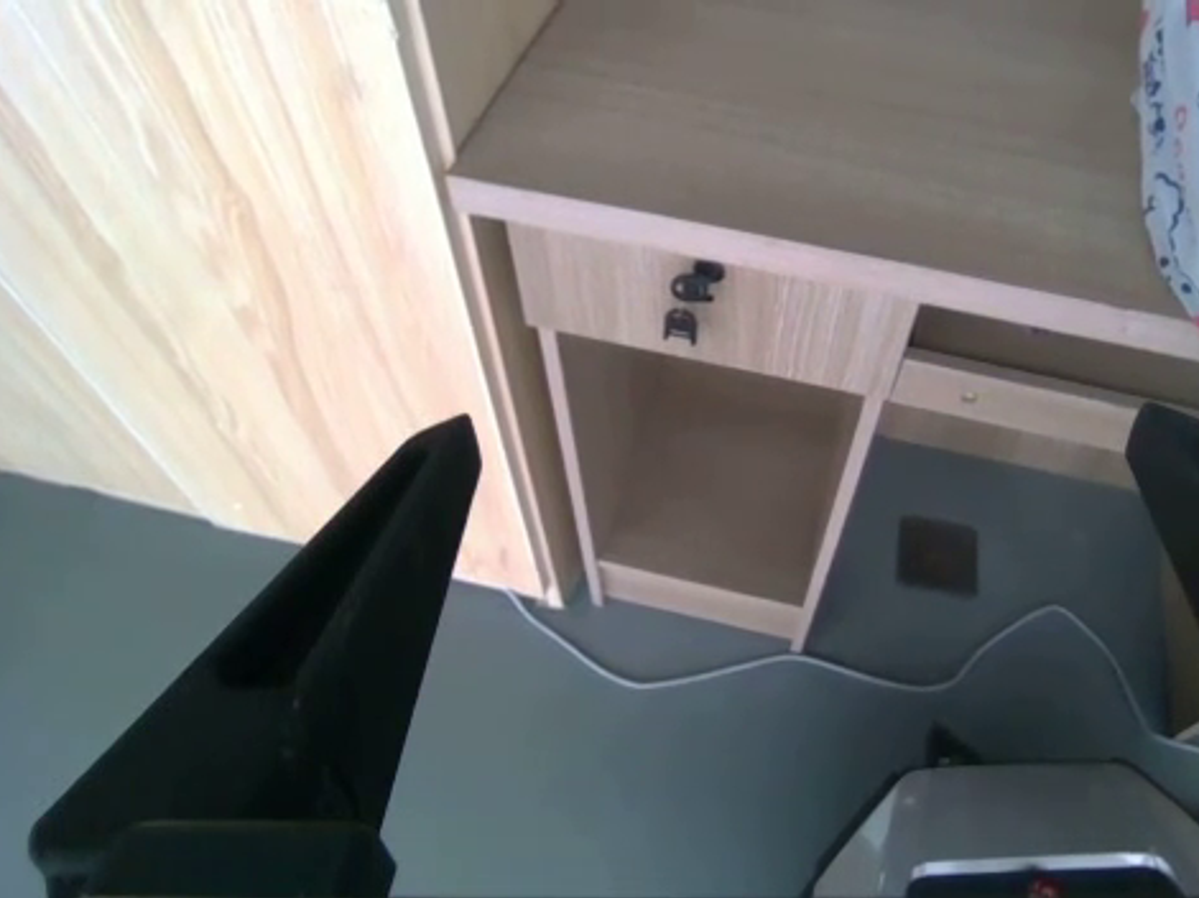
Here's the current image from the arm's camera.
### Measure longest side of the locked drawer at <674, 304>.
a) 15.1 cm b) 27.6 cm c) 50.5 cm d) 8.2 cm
b) 27.6 cm

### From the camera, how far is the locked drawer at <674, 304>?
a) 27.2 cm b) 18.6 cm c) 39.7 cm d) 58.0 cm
d) 58.0 cm

